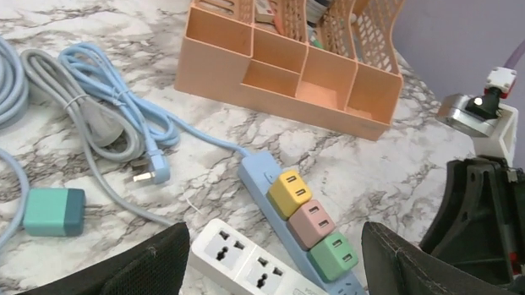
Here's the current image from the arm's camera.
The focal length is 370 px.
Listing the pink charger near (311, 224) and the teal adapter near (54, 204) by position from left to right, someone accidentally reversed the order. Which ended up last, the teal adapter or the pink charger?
The teal adapter.
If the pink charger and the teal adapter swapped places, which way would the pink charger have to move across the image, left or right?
Left.
